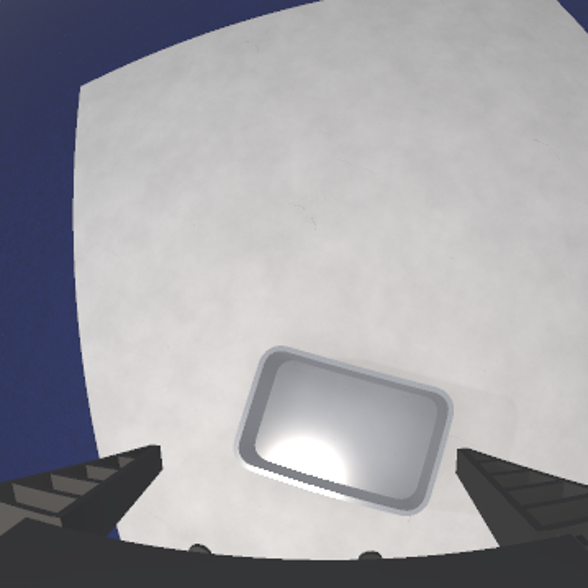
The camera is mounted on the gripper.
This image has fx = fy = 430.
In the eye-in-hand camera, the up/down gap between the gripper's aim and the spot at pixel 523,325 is 0.025 metres up.
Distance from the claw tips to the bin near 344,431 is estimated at 0.310 metres.
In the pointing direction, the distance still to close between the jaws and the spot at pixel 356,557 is 0.257 metres.
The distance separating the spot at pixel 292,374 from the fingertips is 0.323 metres.
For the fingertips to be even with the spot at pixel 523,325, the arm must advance 0.319 metres.
